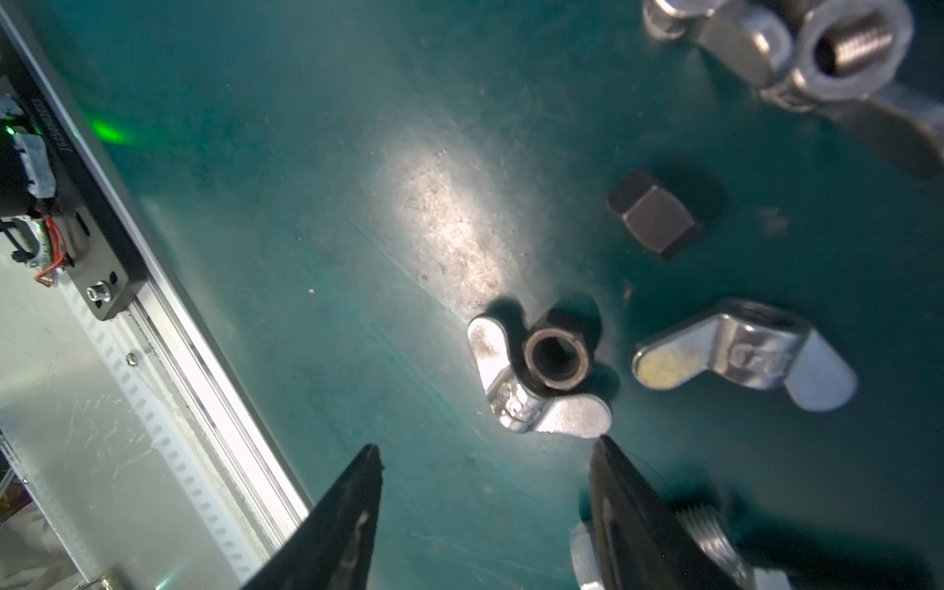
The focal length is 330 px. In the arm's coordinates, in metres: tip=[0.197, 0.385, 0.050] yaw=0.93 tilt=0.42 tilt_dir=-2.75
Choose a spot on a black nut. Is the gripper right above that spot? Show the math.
Black nut: at (554, 358)
Where the gripper would land: (498, 416)
Error right in the image ≈ 0.017 m
Error up in the image ≈ 0.020 m
Image right, in the arm's axes = (cos(yaw), sin(yaw)) = (cos(0.93), sin(0.93)) = (0.598, 0.802)
Image up, in the arm's axes = (-sin(yaw), cos(yaw)) = (-0.802, 0.598)
Move = error right × image right + error up × image up = 0.017 × (0.598, 0.802) + 0.020 × (-0.802, 0.598) = (-0.006, 0.026) m
Target = tip + move = (0.197, 0.385) + (-0.006, 0.026) = (0.191, 0.411) m
Length of the move = √((-0.006)² + 0.026²) = 0.027 m
Lined up (within 0.02 m)? 0.027 ≥ 0.02, so no
